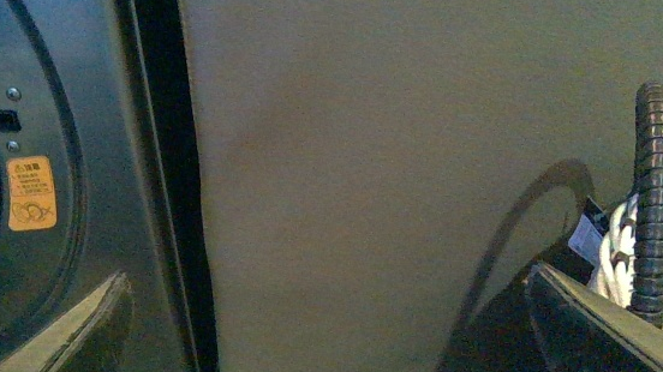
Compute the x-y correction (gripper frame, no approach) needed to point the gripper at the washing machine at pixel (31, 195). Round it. Left 18cm, down 11cm
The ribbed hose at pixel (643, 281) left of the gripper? Nope
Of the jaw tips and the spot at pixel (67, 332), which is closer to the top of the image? The jaw tips
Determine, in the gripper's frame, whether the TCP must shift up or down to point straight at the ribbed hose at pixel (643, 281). Down
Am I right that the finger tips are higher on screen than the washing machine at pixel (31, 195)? Nope
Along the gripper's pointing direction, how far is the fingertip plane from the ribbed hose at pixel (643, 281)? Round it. 7cm
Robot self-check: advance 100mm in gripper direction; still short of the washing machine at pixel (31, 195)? Yep
